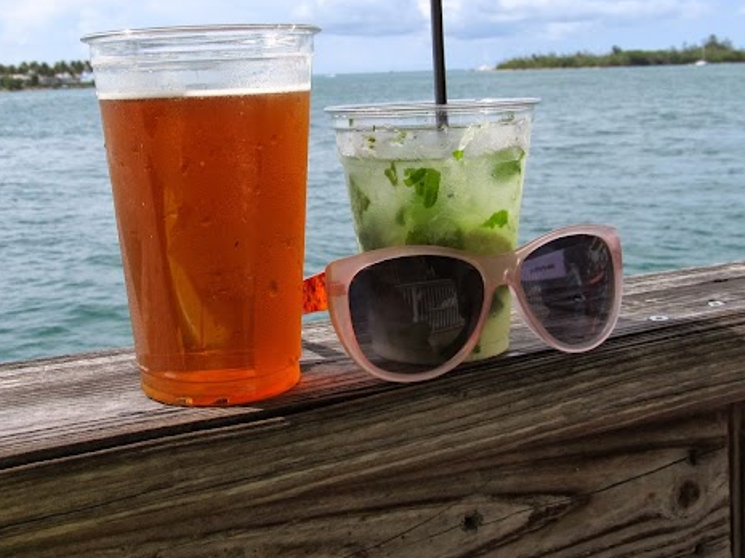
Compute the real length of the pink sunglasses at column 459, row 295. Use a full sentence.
Measured along its longest side, the pink sunglasses at column 459, row 295 is about 5.2 in.
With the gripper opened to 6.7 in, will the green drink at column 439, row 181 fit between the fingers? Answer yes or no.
Yes
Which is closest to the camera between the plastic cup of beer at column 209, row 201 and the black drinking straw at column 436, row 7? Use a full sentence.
The plastic cup of beer at column 209, row 201 and the black drinking straw at column 436, row 7 differ in depth, and the closer of them is the plastic cup of beer.
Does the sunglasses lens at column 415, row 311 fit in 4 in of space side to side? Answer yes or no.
Yes
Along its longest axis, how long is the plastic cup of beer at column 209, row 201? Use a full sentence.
The estimated length of the plastic cup of beer at column 209, row 201 is 5.8 in.
